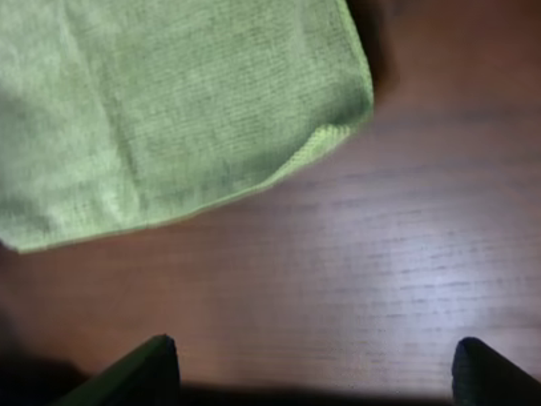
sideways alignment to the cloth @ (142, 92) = left by 8.8 cm
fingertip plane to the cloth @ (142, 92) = 15.5 cm
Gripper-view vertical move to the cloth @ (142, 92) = up
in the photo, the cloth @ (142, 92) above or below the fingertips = above
